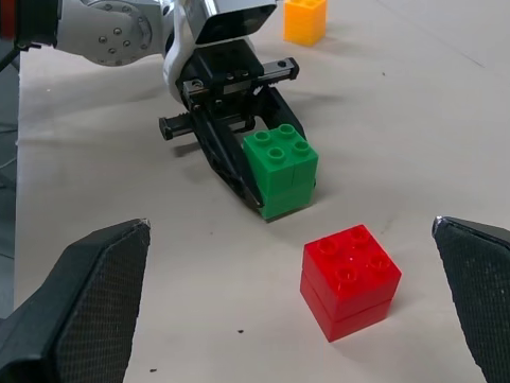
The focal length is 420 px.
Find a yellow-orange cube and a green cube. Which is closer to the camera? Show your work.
Yellow-orange cube: pixel (304, 17), depth ≈ 36.4 cm
Green cube: pixel (281, 169), depth ≈ 21.6 cm
Depths: 21.6 < 36.4
Answer: green cube
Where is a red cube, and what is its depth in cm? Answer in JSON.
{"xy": [350, 279], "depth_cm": 16.9}
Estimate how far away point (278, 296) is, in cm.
20.0
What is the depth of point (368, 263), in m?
0.174
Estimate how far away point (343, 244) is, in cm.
18.2
